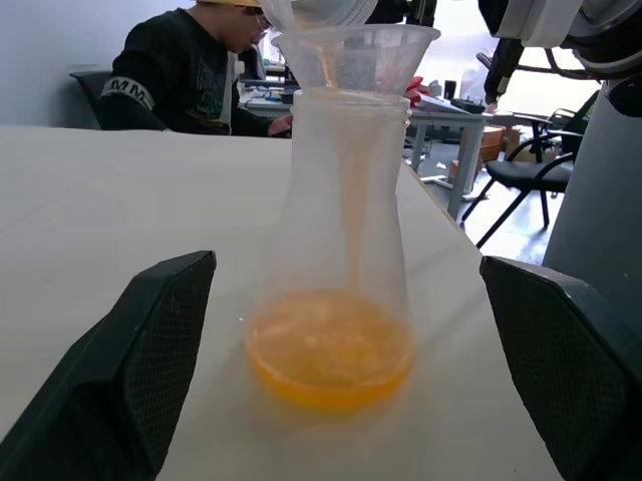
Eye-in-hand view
**Of the spot at x=427, y=355 and the spot at x=174, y=395, which is a longer way from the camera?**
spot at x=427, y=355

**Distance from camera to the spot at x=121, y=328: does it exceed 0.03 m?**
Yep

**Where along the depth axis is the spot at x=231, y=34, counting from the camera, in meters?**
0.999

**Measure the spot at x=597, y=317 to the spot at x=121, y=328, straight line. Give it in meters.**
0.077

